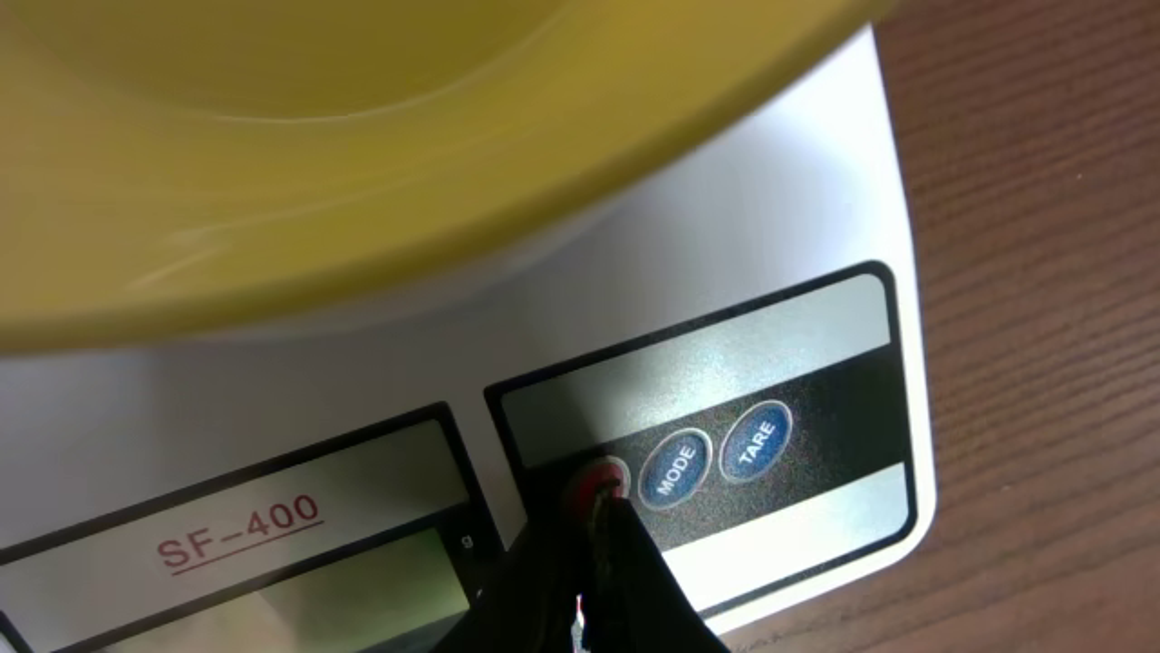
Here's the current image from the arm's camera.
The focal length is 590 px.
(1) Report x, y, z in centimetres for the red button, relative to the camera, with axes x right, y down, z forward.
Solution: 0.2, 2.4, 9.4
